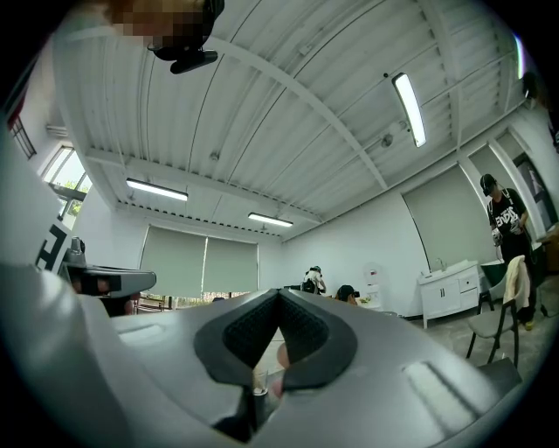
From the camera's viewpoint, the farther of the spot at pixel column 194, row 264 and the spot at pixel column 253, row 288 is the spot at pixel column 253, row 288.
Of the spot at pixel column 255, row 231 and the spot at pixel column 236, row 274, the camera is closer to the spot at pixel column 236, row 274.
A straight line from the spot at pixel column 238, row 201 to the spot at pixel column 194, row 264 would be 2.26m long.
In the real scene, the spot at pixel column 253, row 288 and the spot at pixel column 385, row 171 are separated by 4.76m, point to point.
